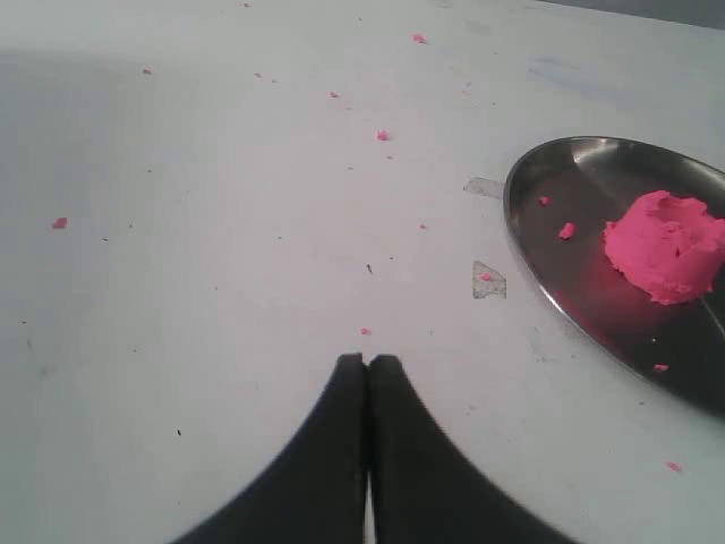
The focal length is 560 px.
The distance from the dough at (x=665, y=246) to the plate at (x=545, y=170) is 11.3 centimetres.
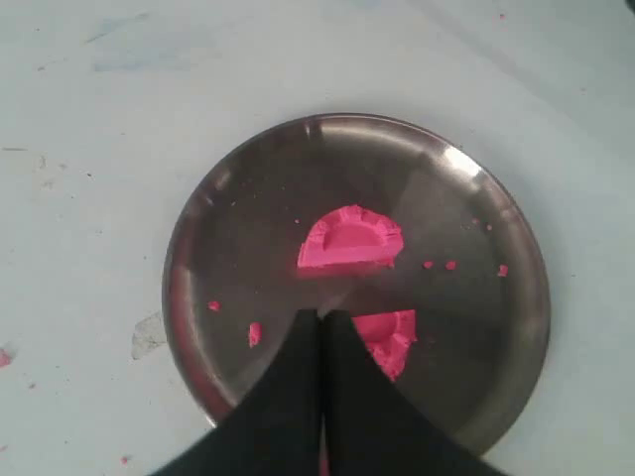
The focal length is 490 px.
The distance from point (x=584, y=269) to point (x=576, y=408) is 10.0 centimetres.
